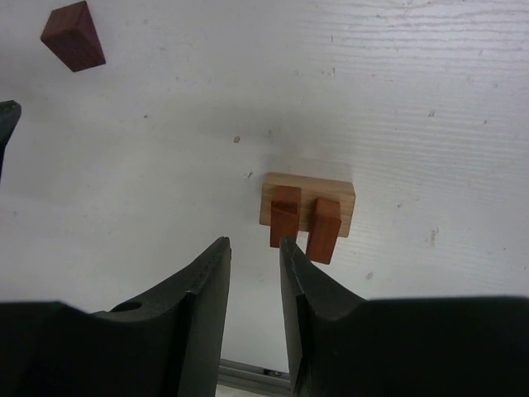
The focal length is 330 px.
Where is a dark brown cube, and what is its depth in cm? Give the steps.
Pixel: (69, 35)
Endpoints: (47, 47), (95, 31)
Size in pixels = √((95 - 47)² + (47 - 31)²) = 51 px
Real size ≈ 3.3 cm
Distance = focal length · real size / size in pixels = 330 · 3.3 / 51 = 21.4 cm
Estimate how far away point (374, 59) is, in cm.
20.1
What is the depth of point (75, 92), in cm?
24.2
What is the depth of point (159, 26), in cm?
21.7
